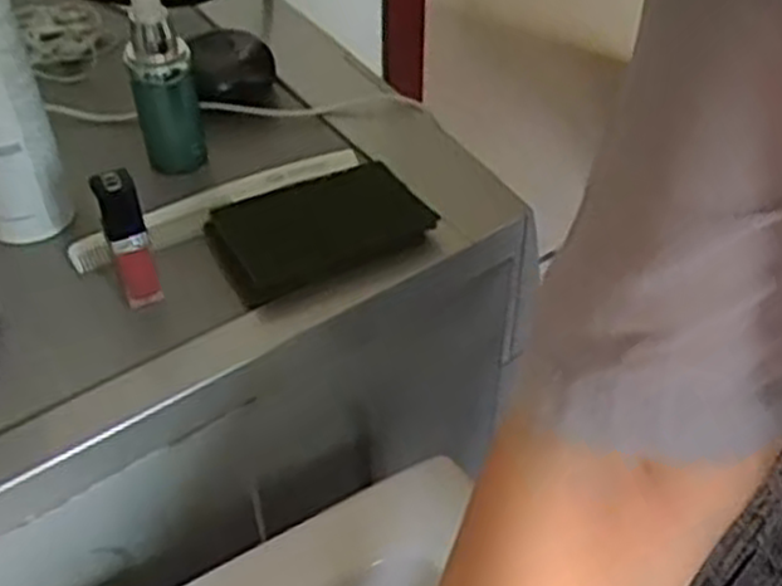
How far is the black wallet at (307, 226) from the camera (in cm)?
53.6
